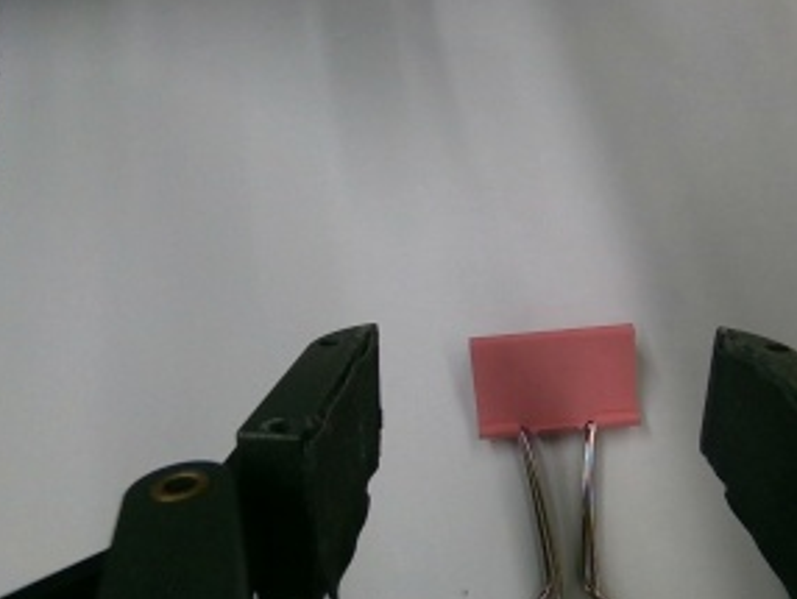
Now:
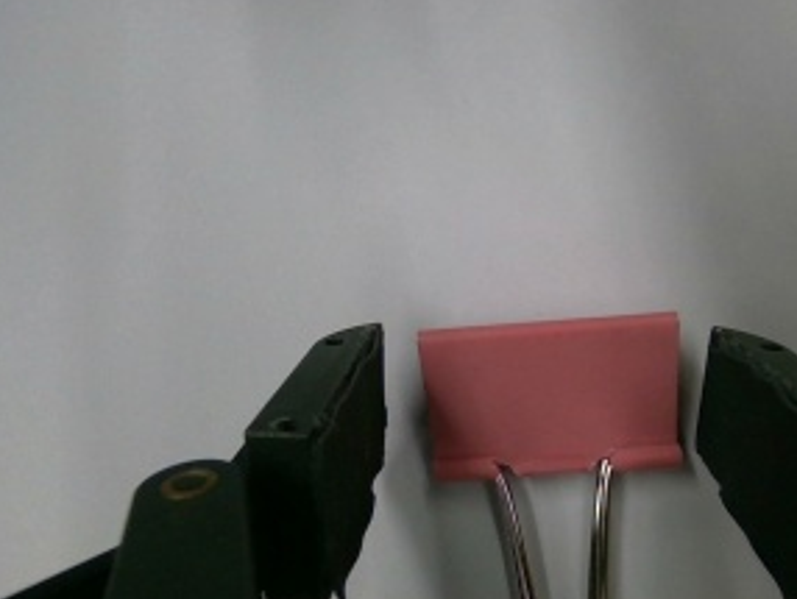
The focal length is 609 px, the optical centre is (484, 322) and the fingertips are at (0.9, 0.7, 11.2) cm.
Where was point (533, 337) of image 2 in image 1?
[541, 338]
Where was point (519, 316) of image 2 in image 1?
[530, 328]
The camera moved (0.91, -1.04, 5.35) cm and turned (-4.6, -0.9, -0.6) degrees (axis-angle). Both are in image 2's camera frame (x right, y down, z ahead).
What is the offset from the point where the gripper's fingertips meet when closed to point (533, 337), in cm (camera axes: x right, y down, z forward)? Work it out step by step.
Same point in image 1: (541, 338)
Lens distortion: small
Corrected for the turn = (541, 338) rotated by (4.6, 0.9, 0.6) degrees = (551, 290)
Parallax in y = 290 - 337 = -47 px
Pixels from centre = 290 - 322 = -32 px
Depth = (focal length * move down - pixels from centre * move ahead) / parallax = (609 * (-1.04) - (-32) * 5.35) / (-47) = (-633.36 - (-171.2)) / (-47) = -462.16 / (-47) = 9.8 cm
Right of the camera = (x - centre x) * depth / focal length = (533 - 484) * 9.8 / 609 = 0.8 cm
Down from the camera = (y - centre y) * depth / focal length = (337 - 322) * 9.8 / 609 = 0.2 cm
From the fingertips = (right, down, depth) - fingertips = (0.8, 0.2, 9.8) - (0.9, 0.7, 11.2) = (-0.1, -0.5, -1.4) cm
Between the fingers? yes
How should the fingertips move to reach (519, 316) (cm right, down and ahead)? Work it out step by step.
Same point in image 1: (530, 328)
Lens distortion: small
Corrected for the turn = (530, 328) rotated by (4.6, 0.9, 0.6) degrees = (540, 280)
Parallax in y = 280 - 316 = -36 px
Pixels from centre = 280 - 322 = -42 px
Depth = (focal length * move down - pixels from centre * move ahead) / parallax = (609 * (-1.04) - (-42) * 5.35) / (-36) = (-633.36 - (-224.7)) / (-36) = -408.66 / (-36) = 11.4 cm
Right of the camera = (x - centre x) * depth / focal length = (519 - 484) * 11.4 / 609 = 0.7 cm
Down from the camera = (y - centre y) * depth / focal length = (316 - 322) * 11.4 / 609 = -0.1 cm
From the fingertips = (right, down, depth) - fingertips = (0.7, -0.1, 11.4) - (0.9, 0.7, 11.2) = (-0.2, -0.8, 0.2) cm
Between the fingers? yes
